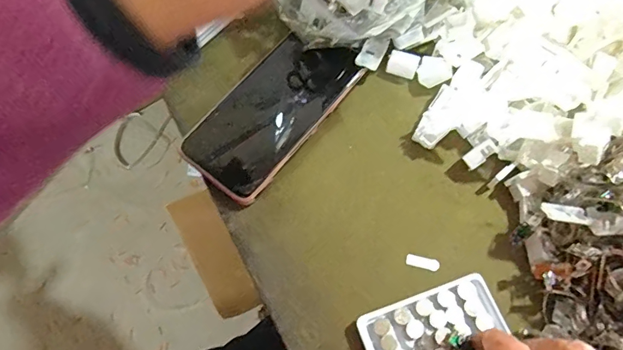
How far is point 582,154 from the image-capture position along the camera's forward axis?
0.951ft

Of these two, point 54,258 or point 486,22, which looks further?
point 54,258

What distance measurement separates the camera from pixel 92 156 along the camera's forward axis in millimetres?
1155

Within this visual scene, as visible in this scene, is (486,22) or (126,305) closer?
(486,22)

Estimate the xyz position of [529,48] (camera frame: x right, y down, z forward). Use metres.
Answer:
(0.172, -0.099, 0.338)

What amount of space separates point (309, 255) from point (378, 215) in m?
0.062

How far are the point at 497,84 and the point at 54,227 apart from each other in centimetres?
111.6

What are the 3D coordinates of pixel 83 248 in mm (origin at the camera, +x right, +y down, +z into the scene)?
(-570, 185, 1075)

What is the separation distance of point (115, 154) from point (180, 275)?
38.1cm

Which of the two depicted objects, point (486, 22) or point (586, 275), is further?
point (486, 22)

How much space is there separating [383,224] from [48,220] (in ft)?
3.472

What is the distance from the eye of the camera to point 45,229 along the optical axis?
1.088m

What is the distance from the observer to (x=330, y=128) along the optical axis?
361 mm

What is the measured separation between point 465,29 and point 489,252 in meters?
0.178

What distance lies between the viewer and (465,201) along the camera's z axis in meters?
0.336

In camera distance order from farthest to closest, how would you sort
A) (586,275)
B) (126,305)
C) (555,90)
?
(126,305) > (555,90) > (586,275)

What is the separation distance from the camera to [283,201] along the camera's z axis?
0.337 meters

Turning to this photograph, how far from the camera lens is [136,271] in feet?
3.434

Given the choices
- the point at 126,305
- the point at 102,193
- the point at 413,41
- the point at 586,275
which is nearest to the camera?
the point at 586,275

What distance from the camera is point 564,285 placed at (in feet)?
0.956

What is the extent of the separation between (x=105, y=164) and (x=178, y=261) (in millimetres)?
340

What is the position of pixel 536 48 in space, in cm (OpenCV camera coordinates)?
(17.6, -9.9, 33.7)

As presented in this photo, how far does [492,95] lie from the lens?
1.113 ft
